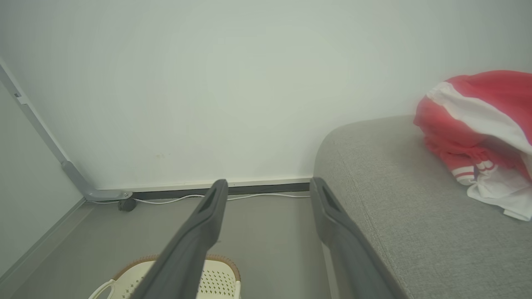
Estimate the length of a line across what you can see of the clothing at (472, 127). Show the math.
Actual size: about 14.8 cm
Opposite edges: (472, 75), (472, 198)
Apparent size = 198 - 75 = 123 px
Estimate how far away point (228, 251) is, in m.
0.65
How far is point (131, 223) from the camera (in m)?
0.81
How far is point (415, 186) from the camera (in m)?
0.28
